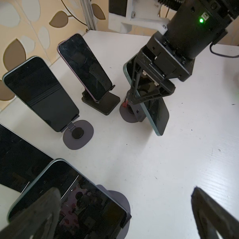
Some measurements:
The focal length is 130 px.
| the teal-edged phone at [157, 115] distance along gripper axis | 16.8cm |
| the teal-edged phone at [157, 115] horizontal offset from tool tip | Right by 6.3cm |
